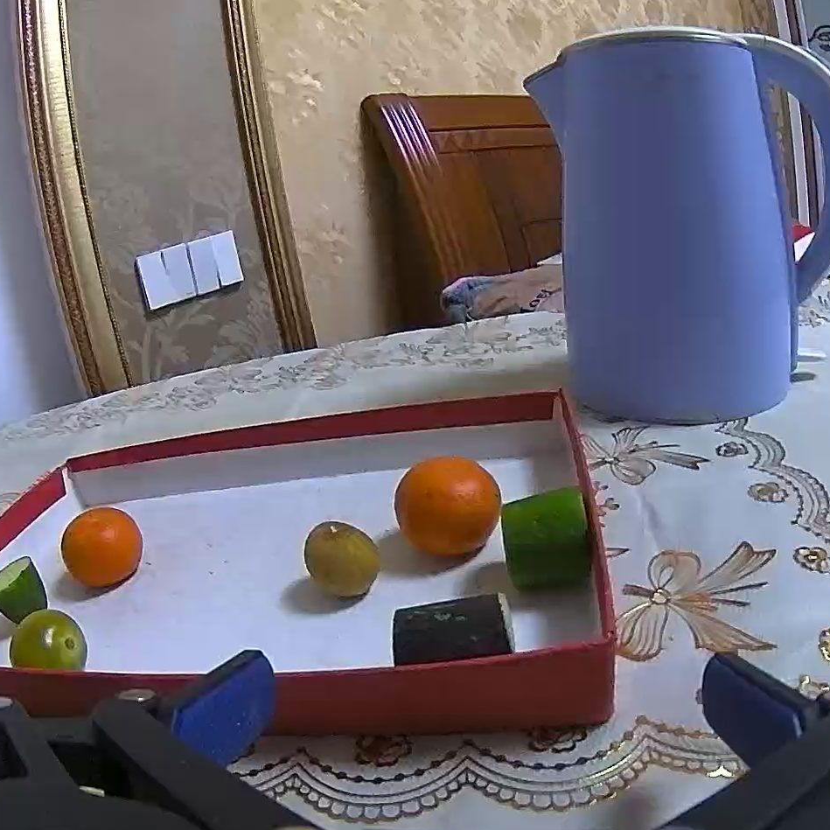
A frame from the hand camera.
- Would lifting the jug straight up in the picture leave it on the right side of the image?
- yes
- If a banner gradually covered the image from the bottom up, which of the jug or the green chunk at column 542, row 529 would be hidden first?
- the green chunk
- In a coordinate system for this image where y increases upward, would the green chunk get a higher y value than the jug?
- no
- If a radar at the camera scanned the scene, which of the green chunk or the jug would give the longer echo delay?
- the jug
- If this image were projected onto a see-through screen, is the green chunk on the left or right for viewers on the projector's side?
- right
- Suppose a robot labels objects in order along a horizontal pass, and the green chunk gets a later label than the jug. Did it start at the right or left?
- right
